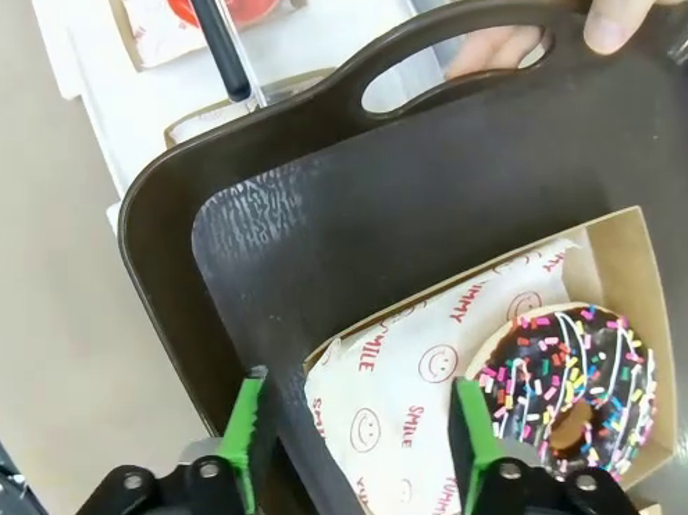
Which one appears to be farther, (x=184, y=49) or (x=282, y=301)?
(x=184, y=49)

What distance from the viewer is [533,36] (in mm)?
186

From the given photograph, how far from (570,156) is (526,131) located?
2.7cm

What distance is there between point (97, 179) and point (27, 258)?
0.102 m

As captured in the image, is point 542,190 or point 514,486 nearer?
point 514,486

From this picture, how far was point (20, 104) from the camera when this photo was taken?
37.5 centimetres

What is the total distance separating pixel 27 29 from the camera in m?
0.364

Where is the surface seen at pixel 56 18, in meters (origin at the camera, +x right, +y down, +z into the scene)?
(-0.240, -0.204, 0.345)

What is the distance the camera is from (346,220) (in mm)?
214

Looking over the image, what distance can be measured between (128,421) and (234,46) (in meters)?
0.367

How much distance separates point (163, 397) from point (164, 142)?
22.6 centimetres

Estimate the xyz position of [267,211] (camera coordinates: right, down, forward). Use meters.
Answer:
(-0.032, -0.019, 0.208)

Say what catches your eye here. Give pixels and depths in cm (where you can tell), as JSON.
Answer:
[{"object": "dark tray", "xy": [307, 257], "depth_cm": 21.3}, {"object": "sprinkled chocolate donut", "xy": [567, 385]}]

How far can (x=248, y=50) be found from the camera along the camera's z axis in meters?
0.371

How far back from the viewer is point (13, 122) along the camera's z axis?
0.377 metres

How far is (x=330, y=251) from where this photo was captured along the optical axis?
0.214 meters

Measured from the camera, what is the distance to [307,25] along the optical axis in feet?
1.224

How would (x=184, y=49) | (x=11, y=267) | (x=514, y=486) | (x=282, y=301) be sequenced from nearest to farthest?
1. (x=514, y=486)
2. (x=282, y=301)
3. (x=184, y=49)
4. (x=11, y=267)
